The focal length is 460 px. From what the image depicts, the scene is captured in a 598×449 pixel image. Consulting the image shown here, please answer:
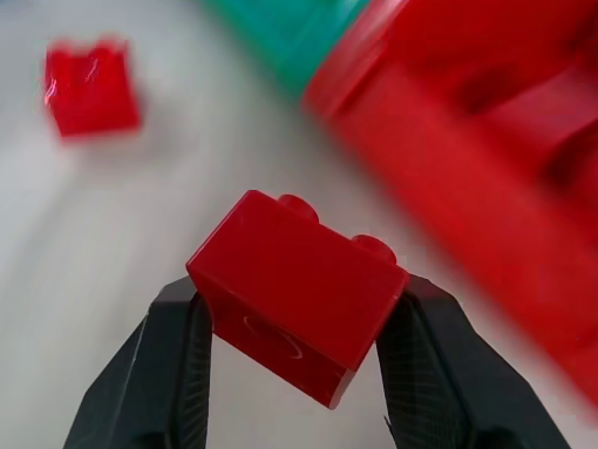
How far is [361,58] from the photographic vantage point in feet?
0.492

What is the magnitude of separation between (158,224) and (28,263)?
4.4 centimetres

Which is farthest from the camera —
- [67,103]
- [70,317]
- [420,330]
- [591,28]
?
[591,28]

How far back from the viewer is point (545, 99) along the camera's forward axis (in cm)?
14.9

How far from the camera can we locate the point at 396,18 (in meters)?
0.144

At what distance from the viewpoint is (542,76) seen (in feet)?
0.539

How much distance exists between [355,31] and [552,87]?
0.214ft

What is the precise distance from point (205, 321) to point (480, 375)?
47 mm

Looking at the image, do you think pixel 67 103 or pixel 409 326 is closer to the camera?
pixel 409 326

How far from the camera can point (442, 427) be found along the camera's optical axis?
0.209 ft

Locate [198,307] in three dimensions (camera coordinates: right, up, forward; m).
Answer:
(-0.018, -0.015, 0.082)

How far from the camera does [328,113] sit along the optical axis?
158 millimetres

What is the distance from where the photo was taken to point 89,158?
0.174m

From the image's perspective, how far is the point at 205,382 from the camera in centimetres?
8.2

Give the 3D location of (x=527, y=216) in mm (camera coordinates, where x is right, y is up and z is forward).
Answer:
(61, 2, 128)

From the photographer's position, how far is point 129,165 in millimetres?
174

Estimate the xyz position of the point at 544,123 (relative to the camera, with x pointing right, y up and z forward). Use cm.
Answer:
(7.1, 2.9, 14.1)

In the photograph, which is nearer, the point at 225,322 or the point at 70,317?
the point at 225,322

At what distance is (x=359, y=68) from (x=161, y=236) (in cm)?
8.5

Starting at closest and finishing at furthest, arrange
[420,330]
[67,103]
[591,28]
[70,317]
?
[420,330], [70,317], [67,103], [591,28]

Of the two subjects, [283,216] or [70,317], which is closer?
[283,216]

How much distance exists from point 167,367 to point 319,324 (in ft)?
0.084
